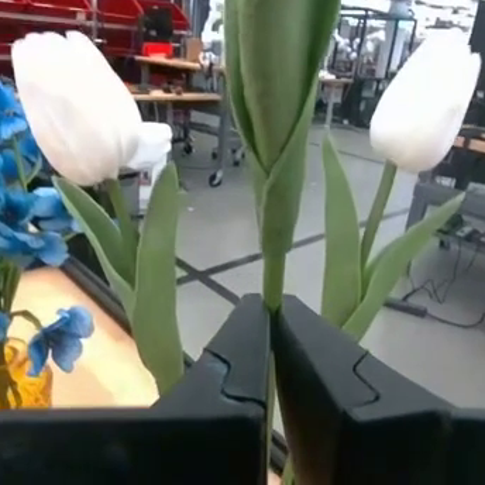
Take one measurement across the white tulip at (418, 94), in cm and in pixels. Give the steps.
Physical size: about 2.7 cm
Edges: (392, 82), (463, 117)
Size in the image = sqrt((463 - 392)^2 + (117 - 82)^2) = 79 px
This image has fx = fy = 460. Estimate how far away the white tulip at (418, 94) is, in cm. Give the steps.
Depth = focal length * physical size / size in the image = 460 * 2.7 / 79 = 15.7 cm
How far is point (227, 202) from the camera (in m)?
3.55
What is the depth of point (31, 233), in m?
0.24
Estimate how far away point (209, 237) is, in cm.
289.5
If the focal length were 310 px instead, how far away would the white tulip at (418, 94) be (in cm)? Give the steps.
Depth = focal length * physical size / size in the image = 310 * 2.7 / 79 = 10.6 cm
